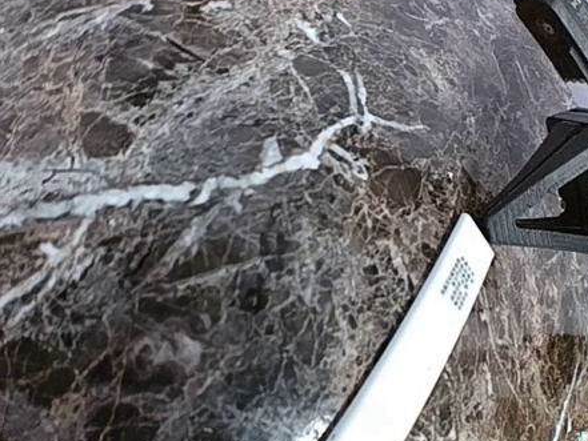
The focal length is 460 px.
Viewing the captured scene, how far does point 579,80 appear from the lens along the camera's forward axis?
0.635 feet

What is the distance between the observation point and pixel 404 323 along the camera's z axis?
0.557ft

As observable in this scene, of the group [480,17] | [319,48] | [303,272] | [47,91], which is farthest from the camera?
[480,17]

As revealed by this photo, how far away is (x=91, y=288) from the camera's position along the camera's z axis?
112 millimetres

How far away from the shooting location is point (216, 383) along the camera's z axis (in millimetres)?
123

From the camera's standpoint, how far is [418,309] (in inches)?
6.89

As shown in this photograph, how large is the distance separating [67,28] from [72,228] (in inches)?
2.79

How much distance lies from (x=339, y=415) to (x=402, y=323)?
0.148 feet

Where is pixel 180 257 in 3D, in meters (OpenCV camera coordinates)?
(-0.033, 0.011, 0.130)

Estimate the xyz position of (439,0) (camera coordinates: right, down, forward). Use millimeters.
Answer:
(111, -163, 304)

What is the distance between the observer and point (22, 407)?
0.300 feet

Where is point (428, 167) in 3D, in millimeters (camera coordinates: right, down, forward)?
(66, -26, 216)

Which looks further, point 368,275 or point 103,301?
point 368,275

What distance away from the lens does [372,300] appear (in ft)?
0.550

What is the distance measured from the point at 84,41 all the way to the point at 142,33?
0.072 ft

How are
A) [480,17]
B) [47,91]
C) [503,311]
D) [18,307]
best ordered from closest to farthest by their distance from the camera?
[18,307], [47,91], [503,311], [480,17]

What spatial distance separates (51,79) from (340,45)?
0.136 metres

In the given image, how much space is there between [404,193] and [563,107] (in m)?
0.329

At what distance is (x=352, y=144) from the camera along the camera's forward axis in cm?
18.8

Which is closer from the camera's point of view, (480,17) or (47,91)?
(47,91)

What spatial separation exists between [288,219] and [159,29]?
8.3 centimetres

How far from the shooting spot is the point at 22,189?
0.108m

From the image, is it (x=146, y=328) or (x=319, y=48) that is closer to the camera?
(x=146, y=328)
